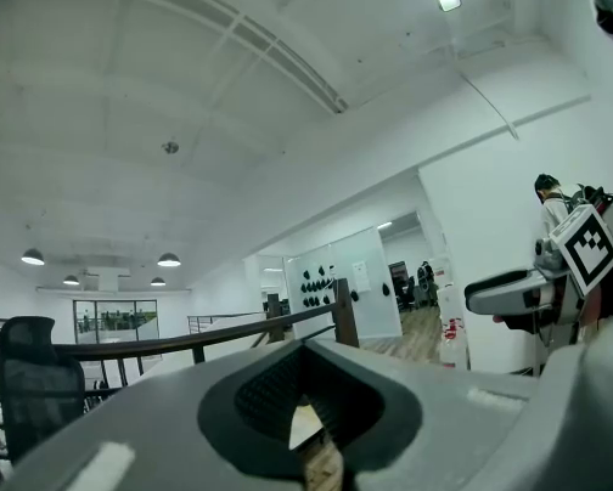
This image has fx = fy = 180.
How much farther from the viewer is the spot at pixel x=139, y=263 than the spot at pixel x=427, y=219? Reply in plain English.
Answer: Roughly 1.26 m.
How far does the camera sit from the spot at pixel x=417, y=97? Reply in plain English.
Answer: Approximately 1.55 m.
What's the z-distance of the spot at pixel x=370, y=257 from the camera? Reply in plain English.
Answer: Roughly 3.84 m.
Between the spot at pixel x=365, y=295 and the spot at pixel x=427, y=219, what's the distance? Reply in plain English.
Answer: roughly 2.00 m
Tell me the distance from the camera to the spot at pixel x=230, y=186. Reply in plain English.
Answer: Estimated at 3.41 m.
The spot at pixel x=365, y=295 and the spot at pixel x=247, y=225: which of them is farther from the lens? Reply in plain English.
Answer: The spot at pixel x=365, y=295.
